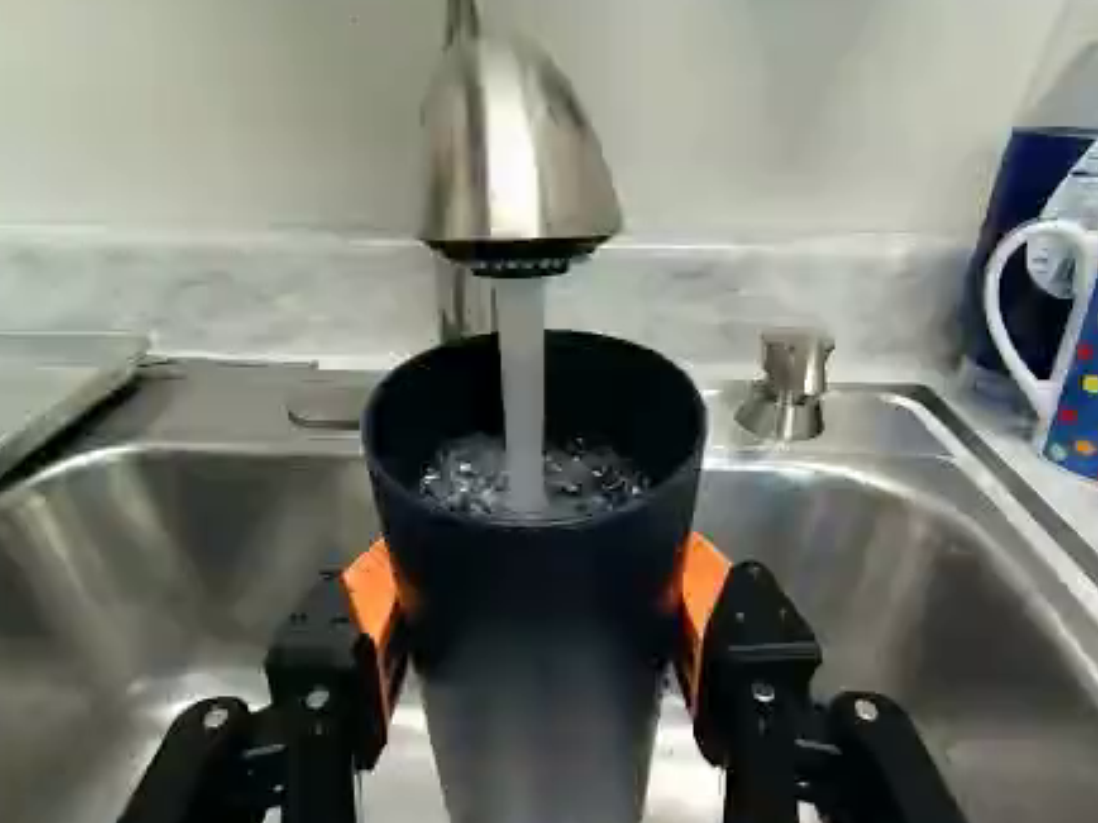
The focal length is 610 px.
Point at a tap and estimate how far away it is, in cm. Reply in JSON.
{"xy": [777, 408], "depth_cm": 37.7}
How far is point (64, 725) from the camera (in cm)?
36.5
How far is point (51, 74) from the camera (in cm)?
41.3
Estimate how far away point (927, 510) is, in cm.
32.5
